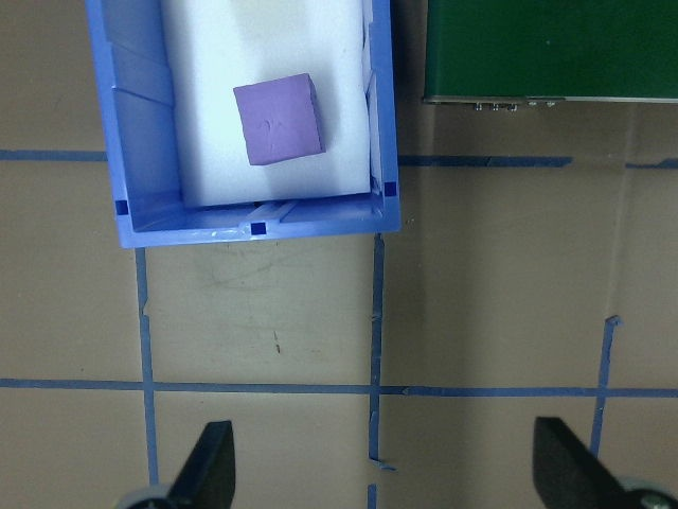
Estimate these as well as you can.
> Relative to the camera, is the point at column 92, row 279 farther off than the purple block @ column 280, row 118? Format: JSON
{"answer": true}
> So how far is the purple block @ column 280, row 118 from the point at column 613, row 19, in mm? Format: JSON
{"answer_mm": 271}
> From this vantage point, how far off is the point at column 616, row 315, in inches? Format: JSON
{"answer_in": 19.6}
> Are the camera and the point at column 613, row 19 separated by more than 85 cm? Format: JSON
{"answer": false}
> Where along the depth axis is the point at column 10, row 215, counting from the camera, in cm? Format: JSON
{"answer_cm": 49.3}
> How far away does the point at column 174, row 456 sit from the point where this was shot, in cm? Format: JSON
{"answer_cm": 54.5}
